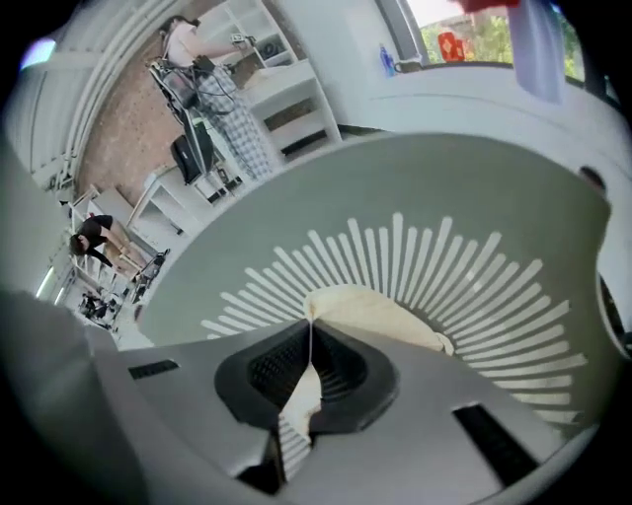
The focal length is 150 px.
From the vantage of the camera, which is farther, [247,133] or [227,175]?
[227,175]

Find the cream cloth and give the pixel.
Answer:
[381,317]

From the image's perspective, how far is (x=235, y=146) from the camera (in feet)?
2.627

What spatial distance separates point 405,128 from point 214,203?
216.6 centimetres

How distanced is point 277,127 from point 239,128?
955 mm

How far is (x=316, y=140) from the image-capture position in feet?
5.147

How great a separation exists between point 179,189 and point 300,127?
5.358 feet

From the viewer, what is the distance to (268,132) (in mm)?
1379

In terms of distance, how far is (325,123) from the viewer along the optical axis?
1.291 meters

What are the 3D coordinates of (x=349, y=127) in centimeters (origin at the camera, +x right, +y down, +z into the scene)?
(33.4, -113.8, 115.0)

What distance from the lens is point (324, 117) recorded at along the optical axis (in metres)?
1.188

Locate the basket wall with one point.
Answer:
[443,196]

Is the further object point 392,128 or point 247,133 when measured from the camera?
point 247,133

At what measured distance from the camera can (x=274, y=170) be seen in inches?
42.43

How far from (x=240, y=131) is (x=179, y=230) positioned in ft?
6.716

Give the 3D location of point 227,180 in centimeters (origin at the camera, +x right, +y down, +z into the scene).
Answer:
(-110.5, -89.3, 167.1)

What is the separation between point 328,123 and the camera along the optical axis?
1.182 m

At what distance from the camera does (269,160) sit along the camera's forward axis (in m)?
1.025
